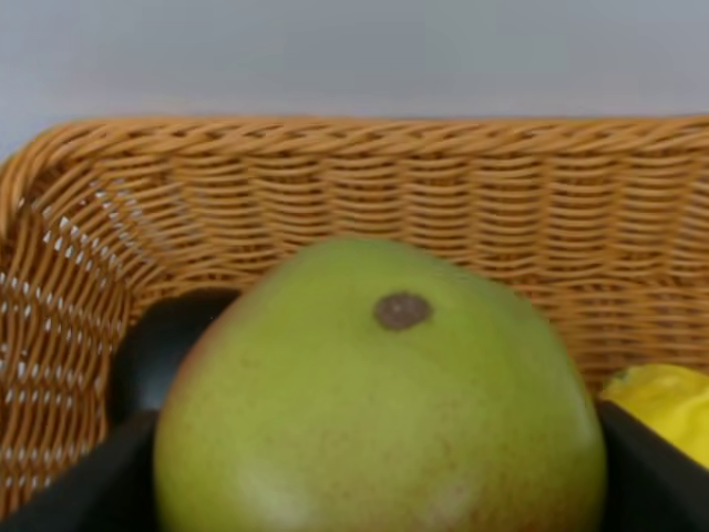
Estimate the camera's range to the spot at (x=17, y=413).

The camera is 0.195 m from the spot at (x=17, y=413).

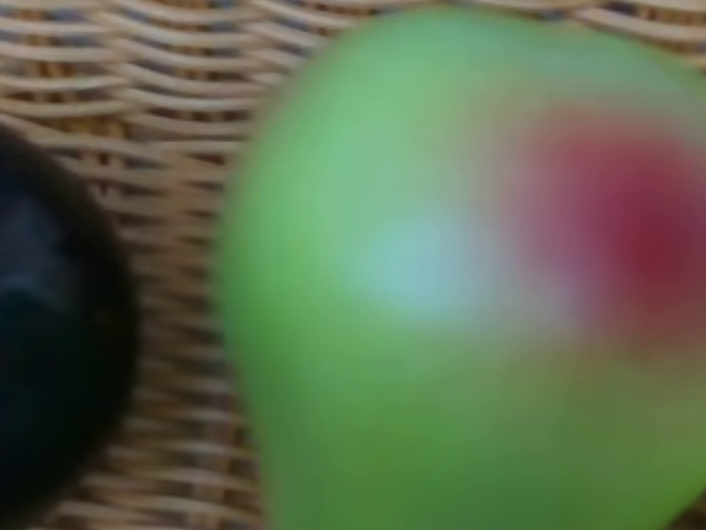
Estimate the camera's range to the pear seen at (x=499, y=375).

The camera is 0.163 m from the pear seen at (x=499, y=375).

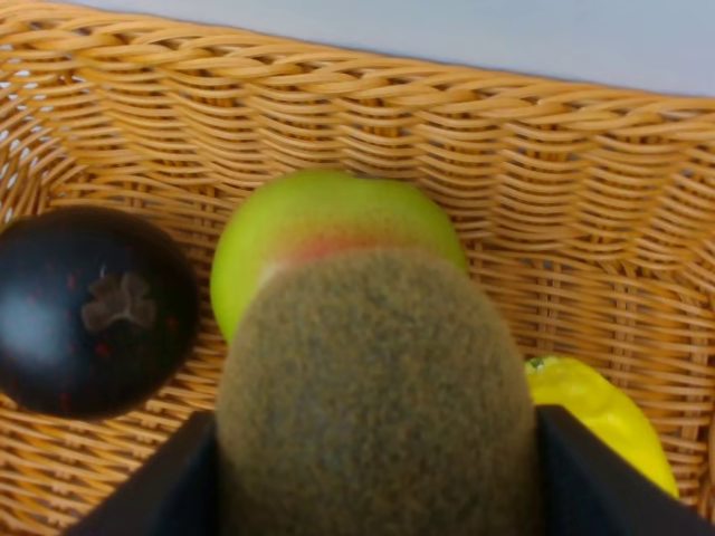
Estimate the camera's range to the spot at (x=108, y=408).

The camera is 0.187 m from the spot at (x=108, y=408).

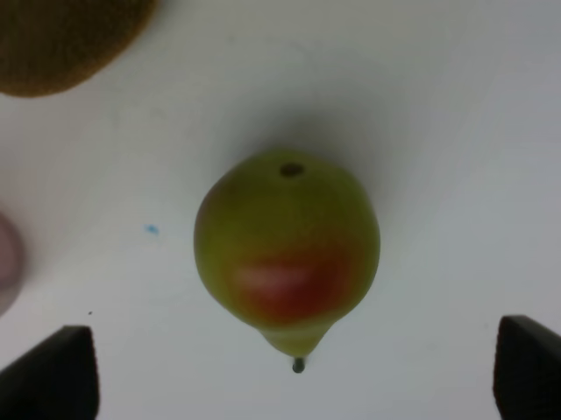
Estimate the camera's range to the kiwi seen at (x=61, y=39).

The camera is 0.174 m from the kiwi seen at (x=61, y=39).

